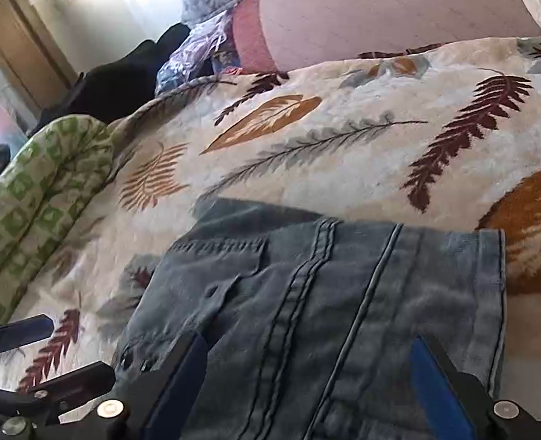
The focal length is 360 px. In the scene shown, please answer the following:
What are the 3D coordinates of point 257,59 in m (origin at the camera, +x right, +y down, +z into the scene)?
(-0.029, -0.294, 0.614)

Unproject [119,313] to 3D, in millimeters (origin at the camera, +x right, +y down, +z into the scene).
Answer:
(-151, 89, 324)

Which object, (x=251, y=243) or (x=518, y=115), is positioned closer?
(x=251, y=243)

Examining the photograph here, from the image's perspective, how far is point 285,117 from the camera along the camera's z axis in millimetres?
464

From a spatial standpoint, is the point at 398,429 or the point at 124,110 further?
the point at 124,110

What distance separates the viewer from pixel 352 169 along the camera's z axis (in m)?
0.323

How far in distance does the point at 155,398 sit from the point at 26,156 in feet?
1.967

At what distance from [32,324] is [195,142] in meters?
0.386

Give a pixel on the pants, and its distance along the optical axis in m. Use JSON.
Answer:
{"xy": [328, 326], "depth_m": 0.152}

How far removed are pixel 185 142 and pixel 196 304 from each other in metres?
0.423

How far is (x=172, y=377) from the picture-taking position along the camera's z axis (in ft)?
0.278

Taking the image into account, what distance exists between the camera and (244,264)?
0.206 meters

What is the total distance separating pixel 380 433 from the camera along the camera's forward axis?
117mm

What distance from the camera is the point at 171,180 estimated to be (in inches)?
19.19

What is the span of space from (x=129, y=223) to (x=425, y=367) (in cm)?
43.0

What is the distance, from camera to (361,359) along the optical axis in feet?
0.455

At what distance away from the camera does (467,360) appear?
0.409 ft

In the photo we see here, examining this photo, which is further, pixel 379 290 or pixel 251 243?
pixel 251 243
